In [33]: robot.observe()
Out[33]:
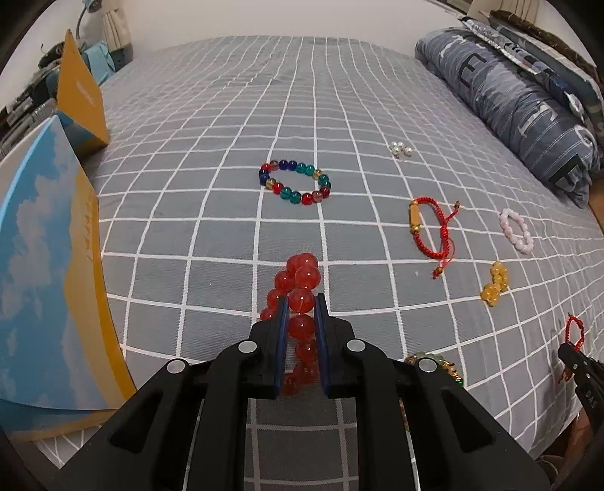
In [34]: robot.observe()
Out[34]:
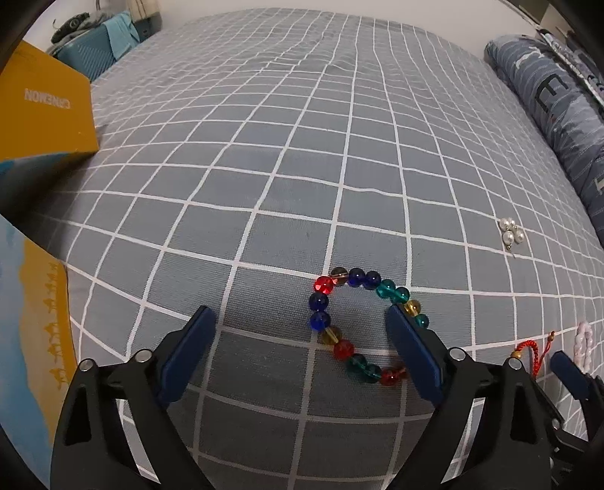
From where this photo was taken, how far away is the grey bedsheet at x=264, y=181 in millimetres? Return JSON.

{"estimate_mm": 158}

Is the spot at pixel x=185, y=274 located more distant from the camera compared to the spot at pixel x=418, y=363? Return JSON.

{"estimate": true}

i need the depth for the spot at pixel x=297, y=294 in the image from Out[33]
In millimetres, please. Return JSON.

{"estimate_mm": 120}

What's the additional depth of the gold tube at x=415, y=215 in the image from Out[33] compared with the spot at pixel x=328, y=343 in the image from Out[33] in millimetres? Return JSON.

{"estimate_mm": 108}

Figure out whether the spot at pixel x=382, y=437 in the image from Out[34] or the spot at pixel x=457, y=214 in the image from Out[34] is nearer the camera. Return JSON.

{"estimate": "spot at pixel x=382, y=437 in the image from Out[34]"}

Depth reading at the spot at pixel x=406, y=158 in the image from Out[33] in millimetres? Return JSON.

{"estimate_mm": 262}

